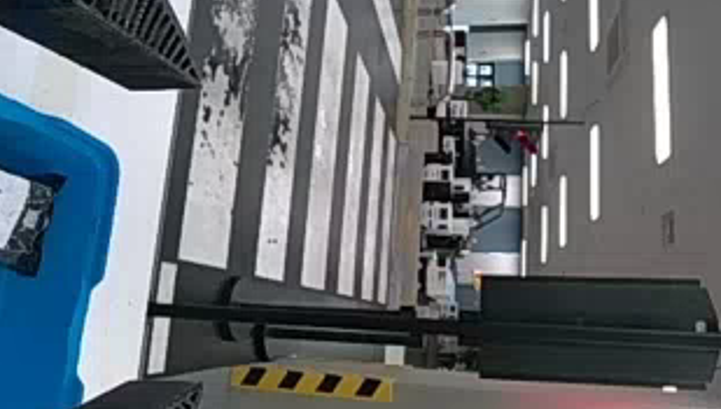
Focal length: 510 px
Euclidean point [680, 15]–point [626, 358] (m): 3.78
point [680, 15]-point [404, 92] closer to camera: point [680, 15]
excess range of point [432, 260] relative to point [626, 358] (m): 8.17
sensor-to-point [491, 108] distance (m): 10.62
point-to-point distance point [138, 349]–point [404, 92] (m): 6.92
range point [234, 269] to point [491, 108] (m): 9.10
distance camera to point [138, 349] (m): 0.62
